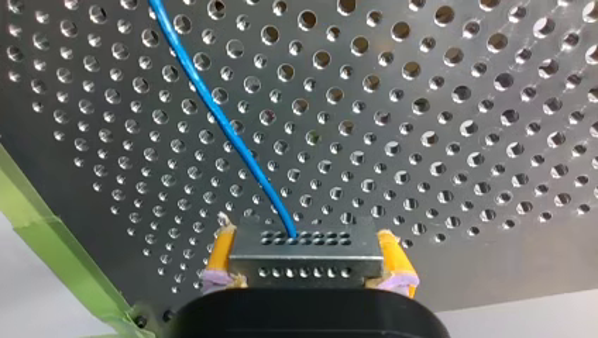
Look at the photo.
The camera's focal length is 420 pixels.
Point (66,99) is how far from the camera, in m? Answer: approximately 0.250 m
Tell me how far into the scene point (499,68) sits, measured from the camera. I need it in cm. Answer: approximately 20.6 cm
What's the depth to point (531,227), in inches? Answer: approximately 10.0 in
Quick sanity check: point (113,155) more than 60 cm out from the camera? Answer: nope
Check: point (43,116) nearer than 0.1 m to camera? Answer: nope
